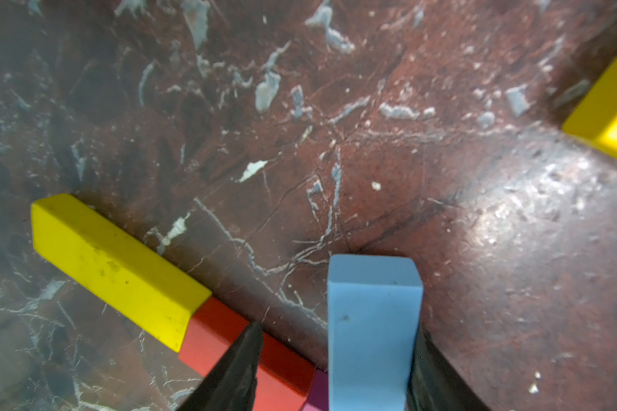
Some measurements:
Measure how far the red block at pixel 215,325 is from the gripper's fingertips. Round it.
5 centimeters
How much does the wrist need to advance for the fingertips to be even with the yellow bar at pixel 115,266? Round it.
2 centimeters
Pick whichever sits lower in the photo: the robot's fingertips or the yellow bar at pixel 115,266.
the robot's fingertips
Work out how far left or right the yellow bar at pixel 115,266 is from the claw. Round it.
left 10 centimeters
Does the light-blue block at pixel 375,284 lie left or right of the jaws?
right
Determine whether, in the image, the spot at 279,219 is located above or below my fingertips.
above
